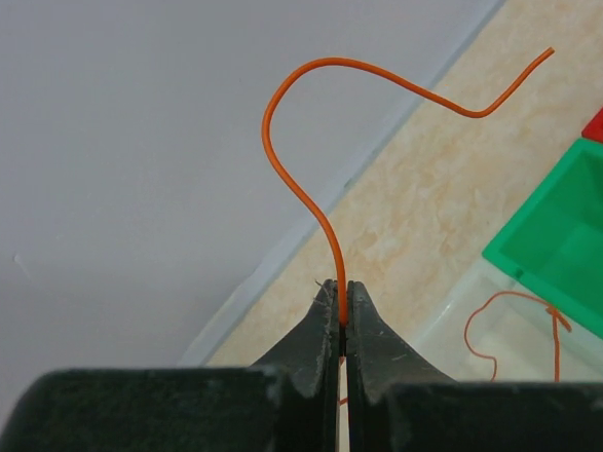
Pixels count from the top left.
Which is the more distant of the spot at (50, 333) and the spot at (243, 271)?

It's the spot at (243, 271).

Please identify which of the spot at (78, 130) and the spot at (275, 187) is nearest the camera.

The spot at (78, 130) is in front.

Which has the lower depth value, the spot at (9, 148) or the spot at (479, 128)?

The spot at (9, 148).

Work out how far the spot at (155, 279) is from the camera's viewpoint.

55.6cm or so.

Tell me the distance between the spot at (9, 148) and the spot at (479, 128).

About 47.1cm, straight-line.

